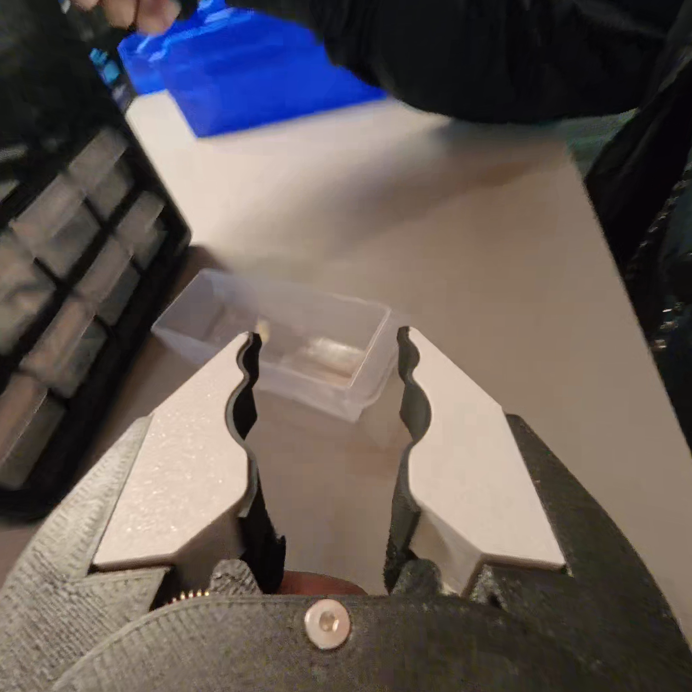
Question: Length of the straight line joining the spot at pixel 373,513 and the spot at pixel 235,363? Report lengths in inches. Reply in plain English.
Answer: Just about 4.3 inches.

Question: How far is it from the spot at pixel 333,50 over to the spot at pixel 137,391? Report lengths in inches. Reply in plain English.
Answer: About 12.3 inches apart.

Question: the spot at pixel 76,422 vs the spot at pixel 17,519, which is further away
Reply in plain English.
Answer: That would be the spot at pixel 76,422.

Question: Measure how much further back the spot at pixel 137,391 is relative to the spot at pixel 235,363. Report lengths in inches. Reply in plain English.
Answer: The spot at pixel 137,391 is farther by 5.6 inches.

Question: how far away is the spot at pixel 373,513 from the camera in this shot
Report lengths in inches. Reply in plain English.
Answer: Roughly 6.9 inches.

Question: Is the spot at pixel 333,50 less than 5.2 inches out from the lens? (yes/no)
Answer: No

